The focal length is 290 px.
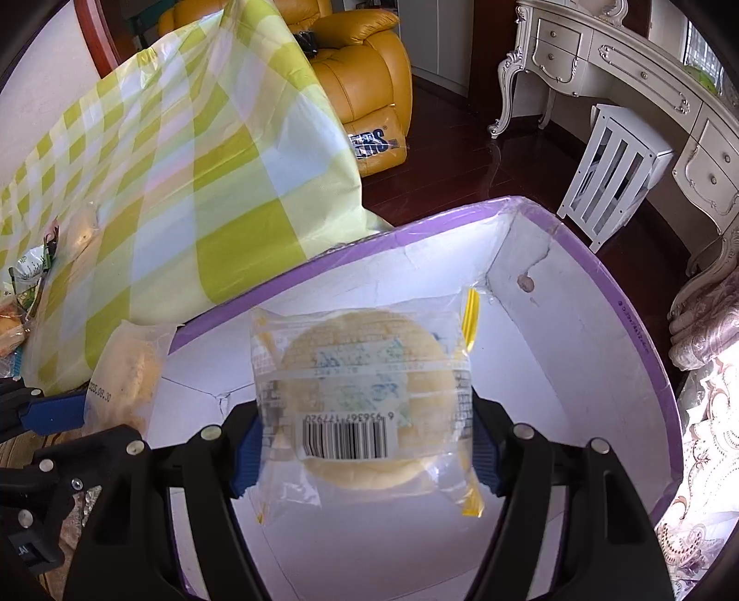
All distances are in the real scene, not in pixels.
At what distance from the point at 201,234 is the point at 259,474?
136 mm

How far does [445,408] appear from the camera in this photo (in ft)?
0.259

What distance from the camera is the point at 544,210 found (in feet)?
0.516

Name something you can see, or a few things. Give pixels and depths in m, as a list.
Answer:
- barcoded bun packet (370,393): 0.080 m
- purple-rimmed box (601,296): 0.142 m

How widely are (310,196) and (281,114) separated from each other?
0.254 feet

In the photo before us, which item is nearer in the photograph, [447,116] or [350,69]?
[350,69]

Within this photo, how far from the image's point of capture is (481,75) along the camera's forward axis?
1.032 metres

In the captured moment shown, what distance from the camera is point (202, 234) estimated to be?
0.478 ft

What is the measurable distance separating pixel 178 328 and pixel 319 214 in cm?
10.5

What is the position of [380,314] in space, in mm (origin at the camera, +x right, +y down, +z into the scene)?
(4, 3, 95)

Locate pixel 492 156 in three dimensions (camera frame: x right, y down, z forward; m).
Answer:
(0.572, -0.686, 1.099)

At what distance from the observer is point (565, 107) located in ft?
3.240

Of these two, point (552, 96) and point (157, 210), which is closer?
point (157, 210)

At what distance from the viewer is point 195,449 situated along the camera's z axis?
0.063 m

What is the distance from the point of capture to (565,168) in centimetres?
104.8

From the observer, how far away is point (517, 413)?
0.686ft

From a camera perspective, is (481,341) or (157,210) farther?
(481,341)

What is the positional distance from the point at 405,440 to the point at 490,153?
1.393 meters
